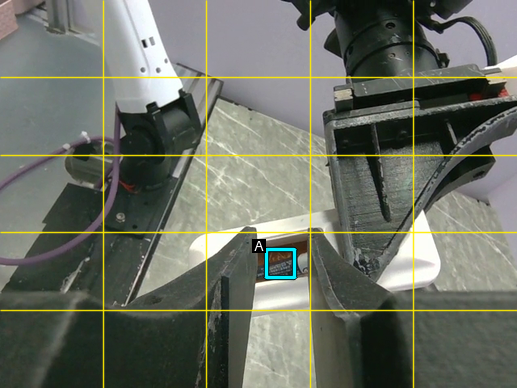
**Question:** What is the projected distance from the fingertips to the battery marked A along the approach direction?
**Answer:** 0.008 m

